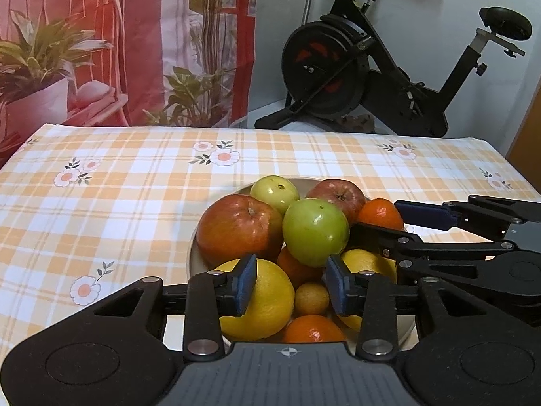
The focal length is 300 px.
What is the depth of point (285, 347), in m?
0.062
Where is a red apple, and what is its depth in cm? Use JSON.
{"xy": [237, 226], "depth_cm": 20.8}
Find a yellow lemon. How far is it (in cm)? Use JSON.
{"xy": [270, 306], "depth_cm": 17.4}
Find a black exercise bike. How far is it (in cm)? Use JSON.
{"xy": [327, 74], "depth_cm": 126.6}
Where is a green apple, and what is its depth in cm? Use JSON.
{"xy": [314, 226], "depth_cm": 19.2}
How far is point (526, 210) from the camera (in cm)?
16.9
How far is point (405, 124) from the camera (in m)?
1.195
